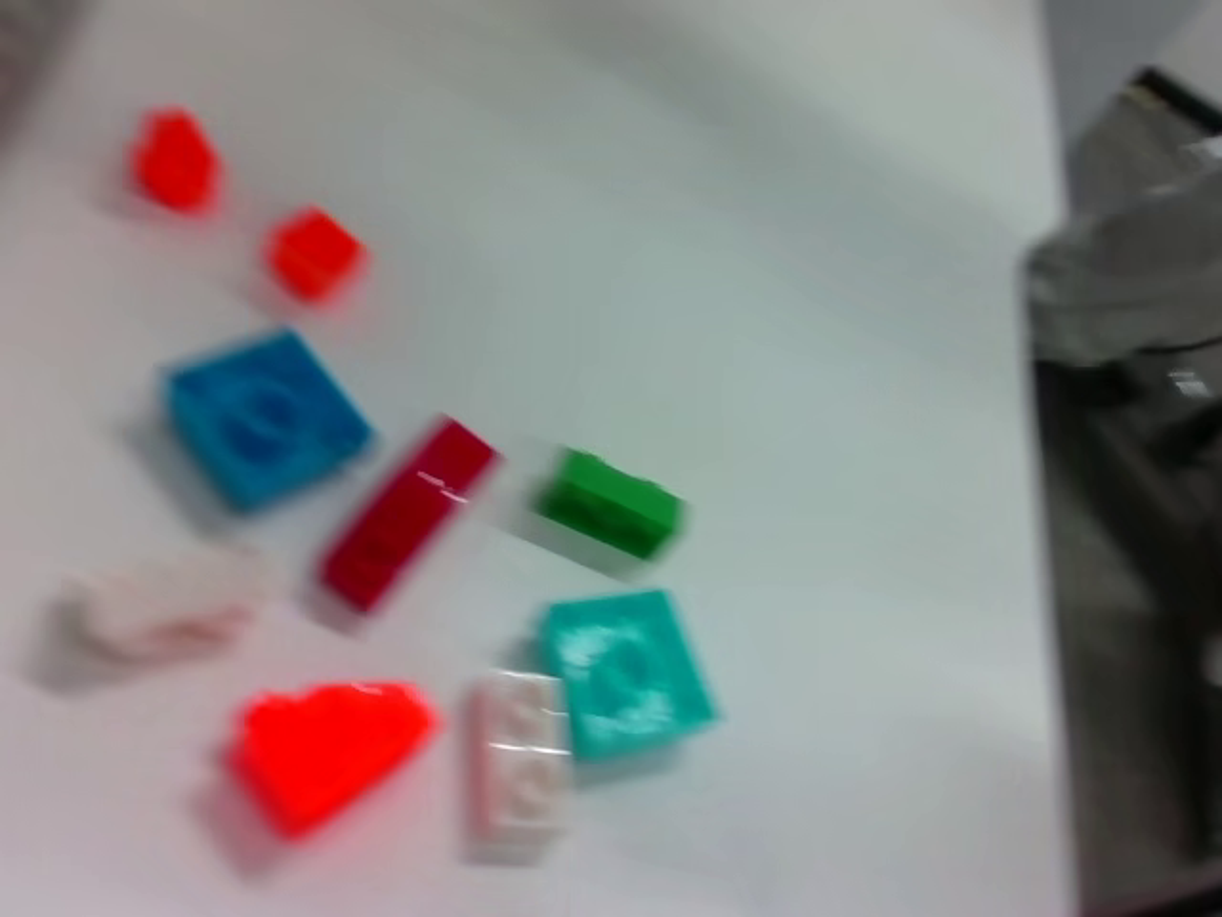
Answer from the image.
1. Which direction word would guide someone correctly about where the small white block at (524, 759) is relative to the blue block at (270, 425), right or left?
Right.
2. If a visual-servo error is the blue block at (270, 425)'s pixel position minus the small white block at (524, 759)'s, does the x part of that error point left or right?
Left.
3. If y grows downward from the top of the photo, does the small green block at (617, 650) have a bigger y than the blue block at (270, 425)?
Yes.
